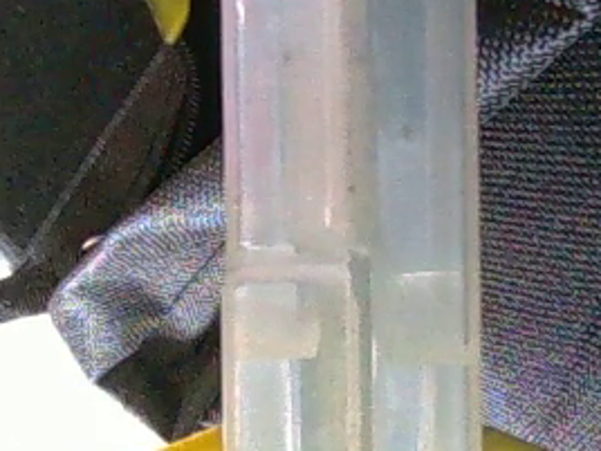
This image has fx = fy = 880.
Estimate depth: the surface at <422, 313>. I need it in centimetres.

Looks like 5.8 cm.

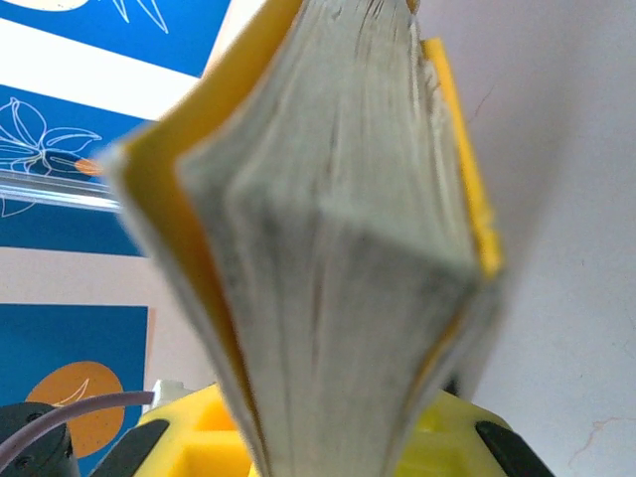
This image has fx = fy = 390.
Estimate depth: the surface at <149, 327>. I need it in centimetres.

Looks like 79.2 cm.

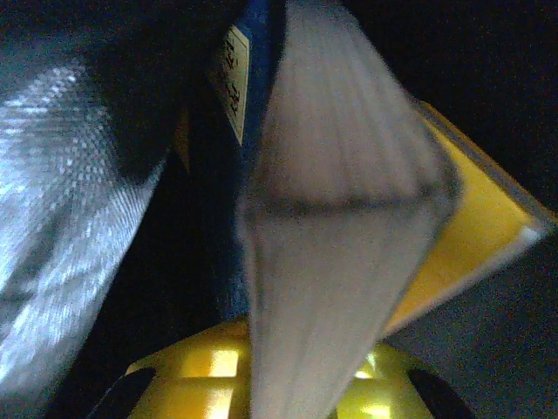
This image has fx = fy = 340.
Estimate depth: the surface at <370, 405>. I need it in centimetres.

Looks like 5.8 cm.

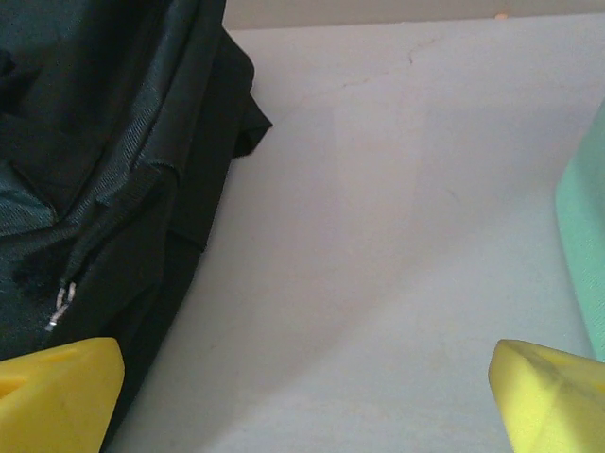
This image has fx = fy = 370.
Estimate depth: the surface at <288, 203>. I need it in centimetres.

Looks like 22.5 cm.

